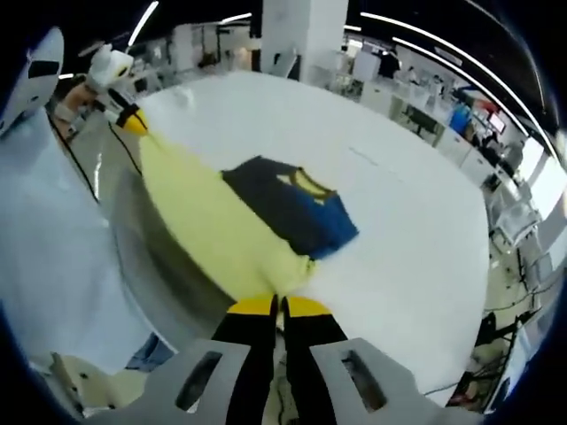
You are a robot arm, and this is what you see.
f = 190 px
<question>From the camera's point of view, which is nearer: pixel column 375, row 96 or pixel column 174, row 276? Format: JSON</question>
<answer>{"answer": "pixel column 174, row 276"}</answer>
<question>ok so pixel column 340, row 225 and pixel column 330, row 188, which one is further away from the camera in this shot
Format: JSON</question>
<answer>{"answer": "pixel column 330, row 188"}</answer>
<question>What depth does the camera see pixel column 244, row 87 at? In centimetres, please. Format: JSON</question>
<answer>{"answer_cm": 106}</answer>
<question>camera to pixel column 305, row 163 distance pls
In centimetres, please. Format: JSON</question>
<answer>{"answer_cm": 54}</answer>
<question>Pixel column 383, row 301 is how far from the camera? In centimetres, please. Format: JSON</question>
<answer>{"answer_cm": 30}</answer>
